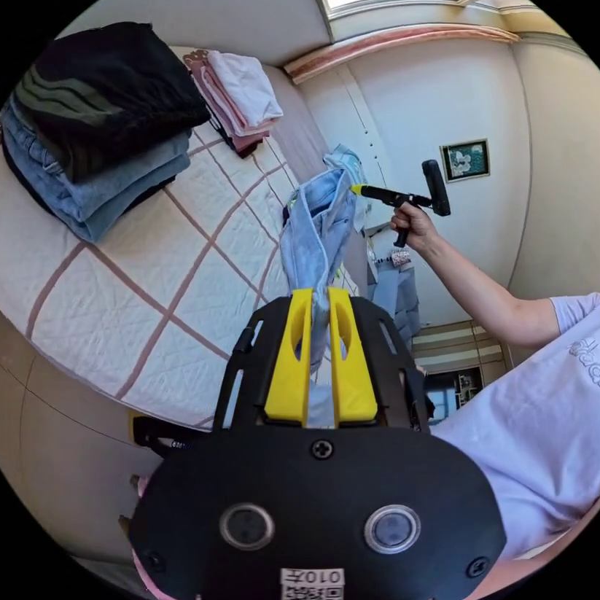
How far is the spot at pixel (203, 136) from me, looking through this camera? 38cm
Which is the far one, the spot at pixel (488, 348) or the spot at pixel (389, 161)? the spot at pixel (488, 348)
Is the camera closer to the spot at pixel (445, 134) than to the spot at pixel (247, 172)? no
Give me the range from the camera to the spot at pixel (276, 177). 67cm
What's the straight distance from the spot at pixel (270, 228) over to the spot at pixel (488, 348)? 462cm
